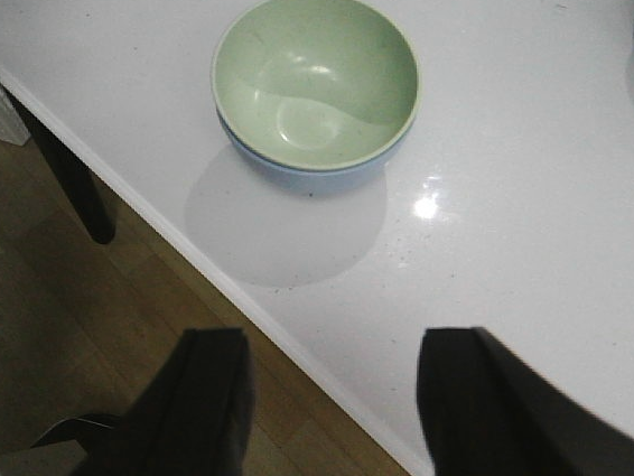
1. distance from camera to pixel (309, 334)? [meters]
Around 0.345 m.
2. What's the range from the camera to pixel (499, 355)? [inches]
3.9 in, roughly.
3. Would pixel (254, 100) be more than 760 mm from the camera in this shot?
no
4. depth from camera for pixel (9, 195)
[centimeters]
About 130.1 cm.
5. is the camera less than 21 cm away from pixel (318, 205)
no
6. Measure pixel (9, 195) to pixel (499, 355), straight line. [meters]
1.422 m or so.
